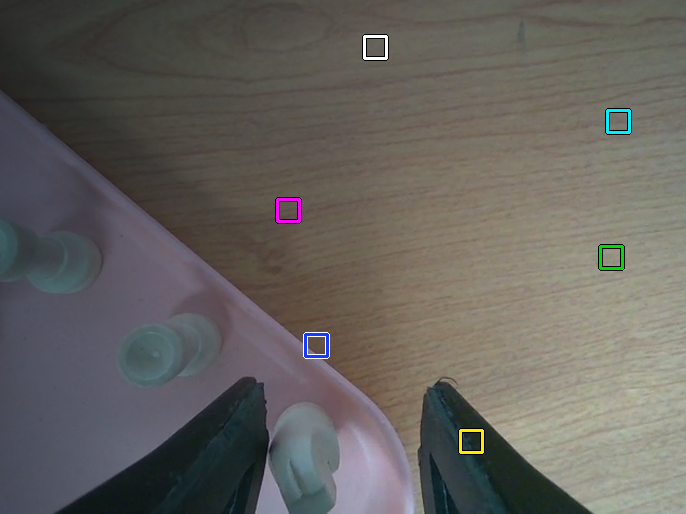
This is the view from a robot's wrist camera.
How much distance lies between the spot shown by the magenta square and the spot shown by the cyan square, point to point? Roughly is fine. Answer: around 111 mm
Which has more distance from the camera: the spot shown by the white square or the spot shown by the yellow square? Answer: the spot shown by the white square
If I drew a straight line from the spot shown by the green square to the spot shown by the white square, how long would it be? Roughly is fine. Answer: around 99 mm
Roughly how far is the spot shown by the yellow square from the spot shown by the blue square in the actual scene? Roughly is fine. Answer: around 62 mm
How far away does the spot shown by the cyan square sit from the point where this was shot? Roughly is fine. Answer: around 135 mm
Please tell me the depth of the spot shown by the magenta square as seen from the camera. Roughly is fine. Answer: around 125 mm
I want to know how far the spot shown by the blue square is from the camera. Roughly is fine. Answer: around 121 mm
